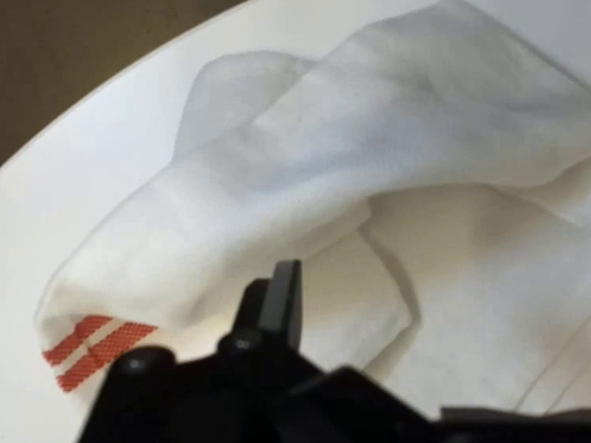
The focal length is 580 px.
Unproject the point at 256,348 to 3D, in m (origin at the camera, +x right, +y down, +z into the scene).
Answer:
(-0.007, 0.025, 0.114)

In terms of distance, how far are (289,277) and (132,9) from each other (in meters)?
1.052

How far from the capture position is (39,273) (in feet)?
0.967

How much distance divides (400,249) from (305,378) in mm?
167

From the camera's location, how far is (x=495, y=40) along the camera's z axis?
0.246 metres

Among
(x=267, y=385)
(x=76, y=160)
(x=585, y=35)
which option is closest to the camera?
(x=267, y=385)

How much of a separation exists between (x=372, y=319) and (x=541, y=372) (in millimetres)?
81

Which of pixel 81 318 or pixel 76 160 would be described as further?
pixel 76 160

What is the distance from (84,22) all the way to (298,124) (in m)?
1.011

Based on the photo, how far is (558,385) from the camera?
0.255 m

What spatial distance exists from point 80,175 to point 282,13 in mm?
123

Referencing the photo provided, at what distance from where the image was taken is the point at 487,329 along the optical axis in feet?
0.848

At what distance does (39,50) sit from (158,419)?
3.817 feet

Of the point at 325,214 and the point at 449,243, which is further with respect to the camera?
the point at 449,243

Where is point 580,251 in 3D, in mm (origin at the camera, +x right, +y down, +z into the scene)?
(128, 13, 249)

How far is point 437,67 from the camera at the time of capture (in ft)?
0.782

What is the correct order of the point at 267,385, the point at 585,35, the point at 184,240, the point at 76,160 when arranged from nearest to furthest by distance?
the point at 267,385, the point at 184,240, the point at 585,35, the point at 76,160

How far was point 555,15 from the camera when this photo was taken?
0.241m

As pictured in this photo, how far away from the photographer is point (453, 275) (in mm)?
259

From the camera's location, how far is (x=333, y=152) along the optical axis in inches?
8.11

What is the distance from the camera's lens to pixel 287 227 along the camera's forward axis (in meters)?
0.196

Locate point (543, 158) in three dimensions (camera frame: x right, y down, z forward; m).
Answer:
(0.096, -0.024, 0.216)
